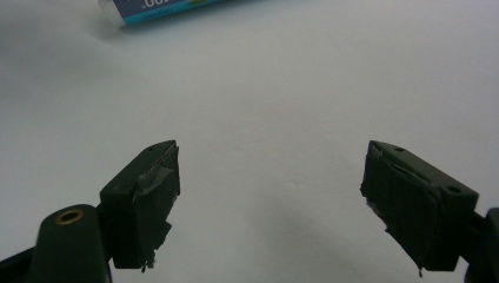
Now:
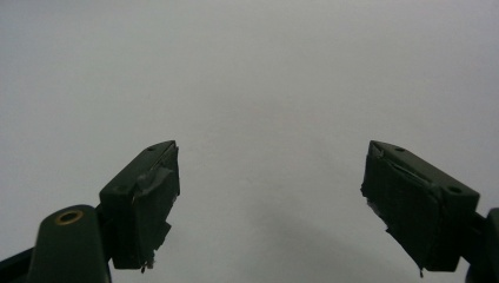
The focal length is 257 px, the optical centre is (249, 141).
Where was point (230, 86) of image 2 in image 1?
[275, 88]
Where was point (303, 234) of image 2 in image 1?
[350, 242]
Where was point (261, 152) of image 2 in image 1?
[307, 156]
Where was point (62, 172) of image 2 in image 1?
[115, 164]
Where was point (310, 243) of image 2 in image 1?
[358, 252]
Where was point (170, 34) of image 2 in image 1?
[215, 35]
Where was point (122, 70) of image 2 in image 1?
[170, 68]
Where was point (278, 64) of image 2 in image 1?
[323, 67]
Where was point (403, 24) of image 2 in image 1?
[458, 28]
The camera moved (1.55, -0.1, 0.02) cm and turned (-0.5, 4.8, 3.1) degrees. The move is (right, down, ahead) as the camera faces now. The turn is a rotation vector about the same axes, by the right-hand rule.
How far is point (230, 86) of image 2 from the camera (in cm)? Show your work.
Same point in image 1: (275, 88)
Lens distortion: small
With the camera's turn undone = (275, 88) rotated by (0.5, -4.8, -3.1) degrees = (250, 85)
Parallax in x = 250 - 230 = 20 px
Pixels from centre = 250 - 249 = 1 px
Depth = (focal length × move right - pixels from centre × move ahead) / parallax = (257 × 1.55 - 1 × 0.02) / 20 = (398.35 - 0.02) / 20 = 398.33 / 20 = 19.9 cm
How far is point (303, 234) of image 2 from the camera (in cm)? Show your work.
Same point in image 1: (350, 242)
Lens distortion: small
With the camera's turn undone = (350, 242) rotated by (0.5, -4.8, -3.1) degrees = (331, 232)
Parallax in x = 331 - 303 = 28 px
Pixels from centre = 331 - 249 = 82 px
Depth = (focal length × move right - pixels from centre × move ahead) / parallax = (257 × 1.55 - 82 × 0.02) / 28 = (398.35 - 1.64) / 28 = 396.71 / 28 = 14.2 cm
